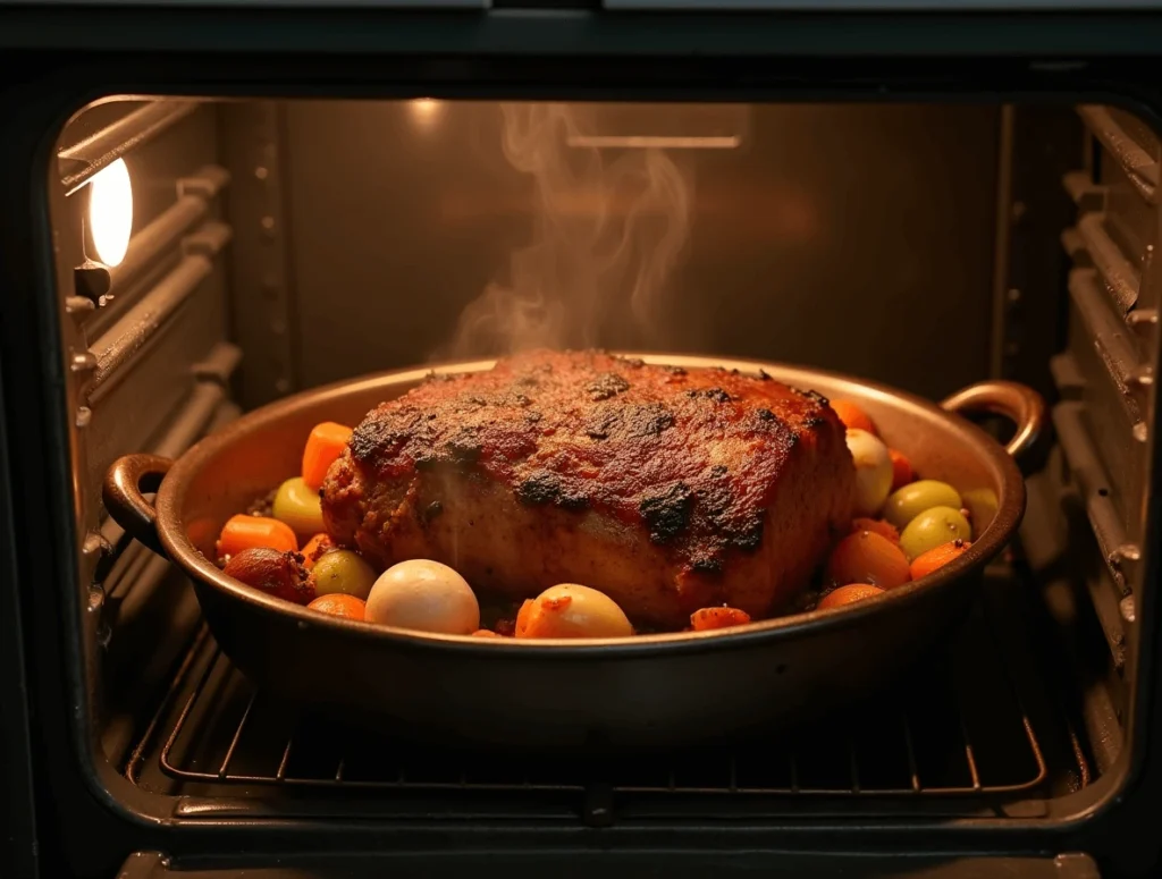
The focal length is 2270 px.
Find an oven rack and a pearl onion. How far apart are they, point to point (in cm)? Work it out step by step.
Oven rack: at (823, 761), depth: about 96.2 cm
Pearl onion: at (423, 599), depth: about 94.6 cm
Offset across the image: about 18.2 cm
Depth offset = 96.2 - 94.6 = 1.6 cm
Distance = sqrt(offset across the image^2 + depth offset^2) = sqrt(18.2^2 + 1.6^2) = 18.3 cm
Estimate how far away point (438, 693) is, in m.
0.899
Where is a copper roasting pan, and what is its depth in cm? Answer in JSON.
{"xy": [592, 668], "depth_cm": 88.4}
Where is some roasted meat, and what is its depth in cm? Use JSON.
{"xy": [600, 481], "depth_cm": 96.8}
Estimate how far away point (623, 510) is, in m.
0.957
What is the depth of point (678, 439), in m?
0.991
